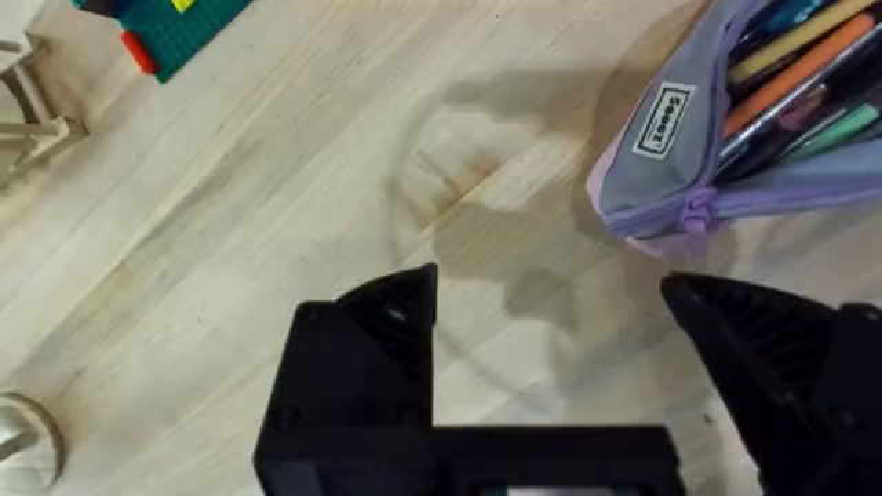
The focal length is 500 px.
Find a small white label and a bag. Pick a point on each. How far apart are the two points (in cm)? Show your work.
Small white label: at (656, 137), depth: about 27.0 cm
Bag: at (659, 204), depth: about 25.3 cm
Offset across the image: about 3.8 cm
Depth offset = 27.0 - 25.3 = 1.7 cm
Total distance = sqrt(offset across the image^2 + depth offset^2) = sqrt(3.8^2 + 1.7^2) = 4.2 cm
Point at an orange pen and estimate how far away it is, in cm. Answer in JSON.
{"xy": [837, 46], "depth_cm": 25.8}
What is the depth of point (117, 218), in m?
0.411
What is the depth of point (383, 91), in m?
0.346
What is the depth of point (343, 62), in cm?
34.8
